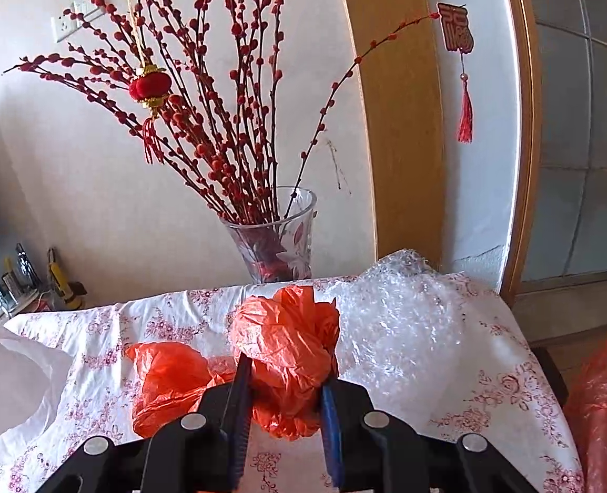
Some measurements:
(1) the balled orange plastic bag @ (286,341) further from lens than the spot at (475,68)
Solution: no
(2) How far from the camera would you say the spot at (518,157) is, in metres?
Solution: 0.604 m
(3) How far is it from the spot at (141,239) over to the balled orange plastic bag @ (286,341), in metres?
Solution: 0.824 m
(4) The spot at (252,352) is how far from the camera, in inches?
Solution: 4.2 in
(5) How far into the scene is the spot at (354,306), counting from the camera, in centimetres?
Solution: 24.5 cm
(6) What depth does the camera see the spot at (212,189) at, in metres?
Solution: 0.417 m
